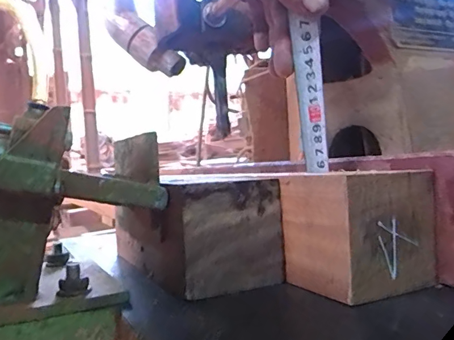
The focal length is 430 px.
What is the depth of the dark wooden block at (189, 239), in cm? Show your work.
Edge pixels: (116, 242), (283, 242)
True span ≈ 13.6 cm
Span in the image = 283 − 116 = 167 px
Distance from the camera = focal length × true span ÷ span in the image = 430 × 13.6 ÷ 167 = 35.0 cm
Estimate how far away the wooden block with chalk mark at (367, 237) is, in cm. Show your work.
Edge pixels: (283, 237), (435, 237)
True span ≈ 10.2 cm
Span in the image = 435 − 283 = 152 px
Distance from the camera = focal length × true span ÷ span in the image = 430 × 10.2 ÷ 152 = 28.9 cm
